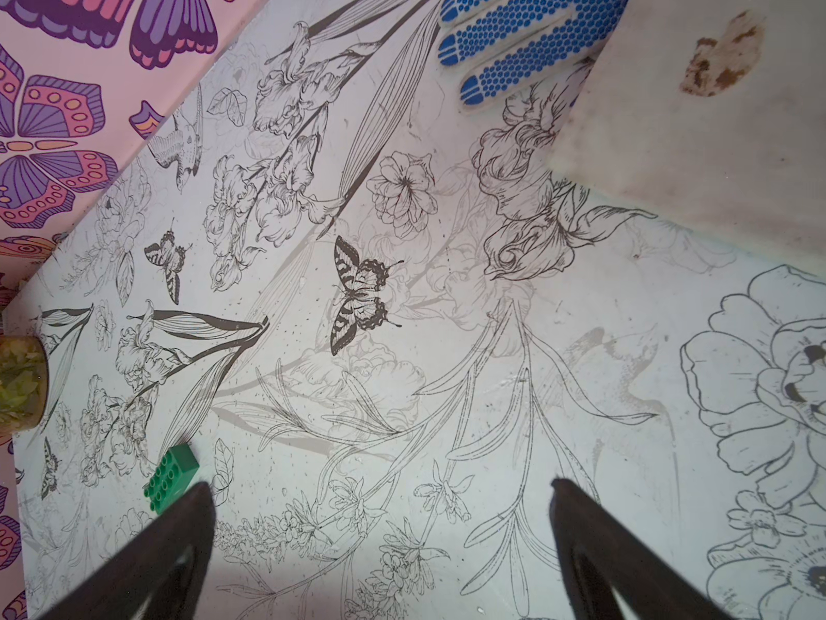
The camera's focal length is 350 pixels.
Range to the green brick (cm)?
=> Roughly 35.3 cm.
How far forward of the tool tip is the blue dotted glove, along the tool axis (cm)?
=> Roughly 20.5 cm.
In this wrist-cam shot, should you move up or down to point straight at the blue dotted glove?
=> Up.
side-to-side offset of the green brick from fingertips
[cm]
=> 21.9 cm left.
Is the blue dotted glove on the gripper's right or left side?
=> Right.
